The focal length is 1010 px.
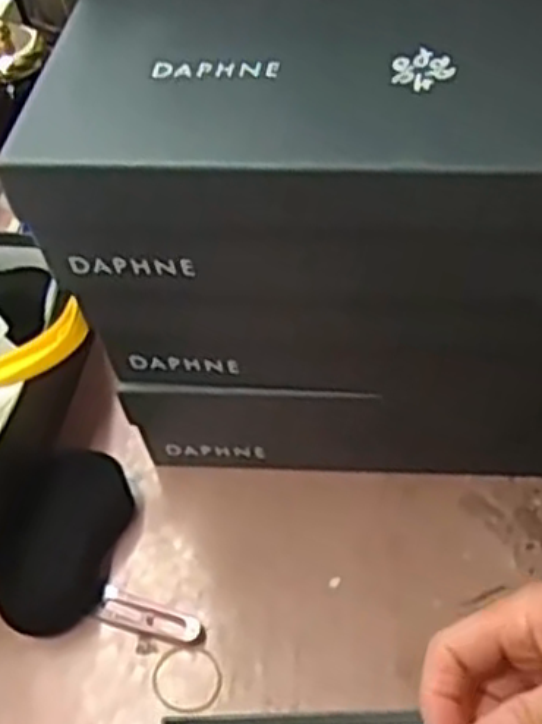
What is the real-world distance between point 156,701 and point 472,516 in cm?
24.1

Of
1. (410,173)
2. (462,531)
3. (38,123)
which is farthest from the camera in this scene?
(462,531)

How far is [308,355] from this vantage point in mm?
627

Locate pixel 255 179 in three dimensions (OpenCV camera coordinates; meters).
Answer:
(-0.007, -0.089, 0.506)

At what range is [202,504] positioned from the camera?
73.4cm

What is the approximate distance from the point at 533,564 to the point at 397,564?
0.091 metres

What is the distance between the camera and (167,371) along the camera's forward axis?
0.668 meters

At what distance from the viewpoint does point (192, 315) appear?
61.0cm

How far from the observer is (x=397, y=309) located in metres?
0.571

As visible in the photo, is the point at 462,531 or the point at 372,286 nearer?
the point at 372,286

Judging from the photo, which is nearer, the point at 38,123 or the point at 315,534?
the point at 38,123

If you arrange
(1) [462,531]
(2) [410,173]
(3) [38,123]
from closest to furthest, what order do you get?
(2) [410,173] → (3) [38,123] → (1) [462,531]

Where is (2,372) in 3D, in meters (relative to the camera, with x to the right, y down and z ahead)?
(-0.176, 0.008, 0.684)

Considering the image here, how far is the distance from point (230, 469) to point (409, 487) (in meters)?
0.132

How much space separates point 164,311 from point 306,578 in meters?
0.209

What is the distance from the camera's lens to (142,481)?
0.757 m

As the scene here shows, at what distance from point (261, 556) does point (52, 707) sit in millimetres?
166

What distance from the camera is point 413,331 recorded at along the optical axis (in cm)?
58.6

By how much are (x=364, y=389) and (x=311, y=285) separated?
10.7 cm

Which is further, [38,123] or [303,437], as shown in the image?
[303,437]

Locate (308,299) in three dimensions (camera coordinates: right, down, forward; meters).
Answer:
(0.022, -0.035, 0.579)

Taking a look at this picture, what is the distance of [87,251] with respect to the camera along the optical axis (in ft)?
1.898

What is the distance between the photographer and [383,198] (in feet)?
1.640
